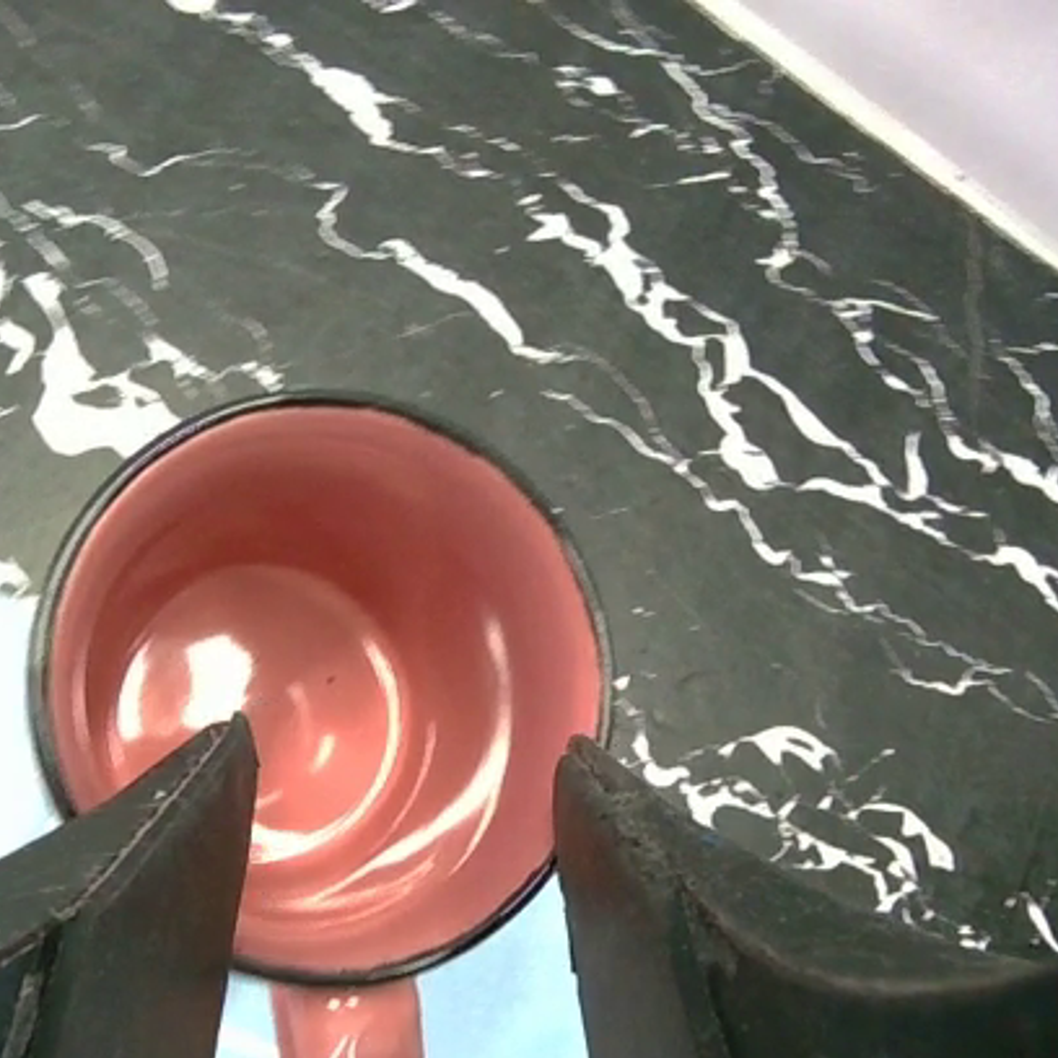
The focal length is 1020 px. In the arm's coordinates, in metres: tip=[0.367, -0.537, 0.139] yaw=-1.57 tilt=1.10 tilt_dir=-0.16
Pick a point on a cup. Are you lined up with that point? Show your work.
Cup: pixel (320, 569)
Where the gripper would land, going straight down: (335, 775)
Gap right in the picture ≈ -0.005 m
Gap up in the picture ≈ 0.037 m
Picture right, in the arm's axes = (cos(yaw), sin(yaw)) = (cos(-1.57), sin(-1.57)) = (0.001, -1.000)
Picture up, in the arm's axes = (-sin(yaw), cos(yaw)) = (1.000, 0.001)
Move = gap right × picture right + gap up × picture up = -0.005 × (0.001, -1.000) + 0.037 × (1.000, 0.001) = (0.037, 0.005) m
Target = tip + move = (0.367, -0.537) + (0.037, 0.005) = (0.404, -0.532) m
Distance to move = √(0.037² + 0.005²) = 0.037 m
Lined up (within 0.02 m)? 0.037 ≥ 0.02, so no
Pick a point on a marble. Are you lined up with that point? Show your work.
Marble: pixel (914, 525)
Where the gripper would land, going straight down: (335, 775)
Gap right in the picture ≈ 0.209 m
Gap up in the picture ≈ 0.090 m
Picture right, in the arm's axes = (cos(yaw), sin(yaw)) = (cos(-1.57), sin(-1.57)) = (0.001, -1.000)
Picture up, in the arm's axes = (-sin(yaw), cos(yaw)) = (1.000, 0.001)
Move = gap right × picture right + gap up × picture up = 0.209 × (0.001, -1.000) + 0.090 × (1.000, 0.001) = (0.090, -0.209) m
Target = tip + move = (0.367, -0.537) + (0.090, -0.209) = (0.457, -0.746) m
Distance to move = √(0.090² + (-0.209)²) = 0.228 m
Lined up (within 0.02 m)? 0.228 ≥ 0.02, so no
